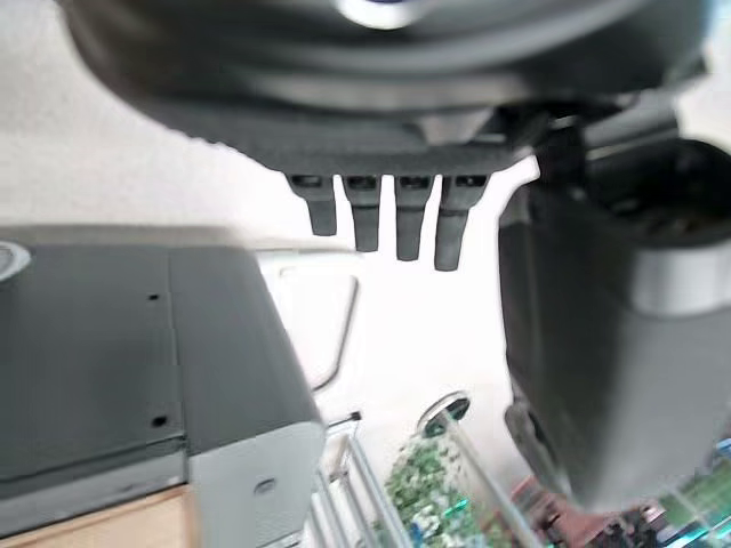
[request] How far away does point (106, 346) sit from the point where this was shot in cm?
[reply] 35.9
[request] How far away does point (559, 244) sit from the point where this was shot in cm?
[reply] 6.3
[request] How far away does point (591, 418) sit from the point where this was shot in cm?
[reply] 7.0
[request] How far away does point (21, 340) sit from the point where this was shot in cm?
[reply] 34.0
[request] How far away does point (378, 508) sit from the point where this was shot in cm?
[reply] 105.9
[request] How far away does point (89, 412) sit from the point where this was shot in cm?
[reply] 30.3
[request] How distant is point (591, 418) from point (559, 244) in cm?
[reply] 3.6
